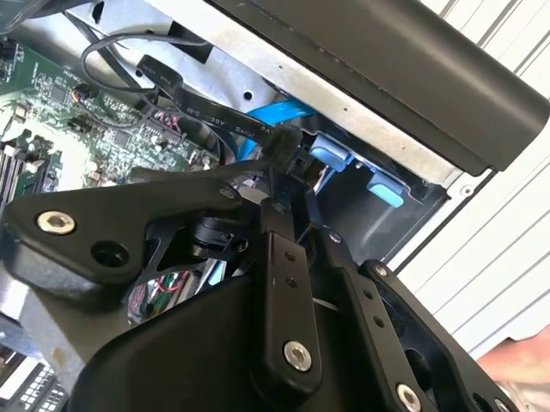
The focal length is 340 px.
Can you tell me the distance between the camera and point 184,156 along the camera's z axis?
0.296 metres

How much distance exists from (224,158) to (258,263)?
0.677 ft

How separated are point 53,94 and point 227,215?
26.0cm

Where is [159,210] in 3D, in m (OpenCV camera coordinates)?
(-0.030, 0.002, 0.088)

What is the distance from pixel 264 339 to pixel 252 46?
96mm

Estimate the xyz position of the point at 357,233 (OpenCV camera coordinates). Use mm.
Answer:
(51, 17, 206)

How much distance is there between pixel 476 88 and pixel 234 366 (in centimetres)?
12.1

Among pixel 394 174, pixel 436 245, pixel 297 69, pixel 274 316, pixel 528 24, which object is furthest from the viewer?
pixel 436 245

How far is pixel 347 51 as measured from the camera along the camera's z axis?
0.115 m

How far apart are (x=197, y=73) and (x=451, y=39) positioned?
128 mm

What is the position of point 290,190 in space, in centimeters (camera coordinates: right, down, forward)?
(0.7, -0.6, 15.1)

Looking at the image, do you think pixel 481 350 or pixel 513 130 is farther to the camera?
pixel 481 350

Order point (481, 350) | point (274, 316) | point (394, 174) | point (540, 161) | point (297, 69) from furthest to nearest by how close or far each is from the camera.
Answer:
point (481, 350) > point (540, 161) > point (394, 174) > point (297, 69) > point (274, 316)

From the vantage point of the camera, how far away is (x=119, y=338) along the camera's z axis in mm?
62

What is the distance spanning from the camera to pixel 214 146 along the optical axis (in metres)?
0.296

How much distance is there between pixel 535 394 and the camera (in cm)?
60.4

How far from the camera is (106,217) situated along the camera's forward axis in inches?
3.02

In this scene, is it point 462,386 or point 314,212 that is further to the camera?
point 314,212

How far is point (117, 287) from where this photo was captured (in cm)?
6.6

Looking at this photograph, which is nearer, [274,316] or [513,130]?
[274,316]

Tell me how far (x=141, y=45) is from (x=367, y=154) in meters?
0.137

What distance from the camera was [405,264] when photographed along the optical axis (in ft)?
0.517

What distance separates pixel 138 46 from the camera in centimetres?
18.6
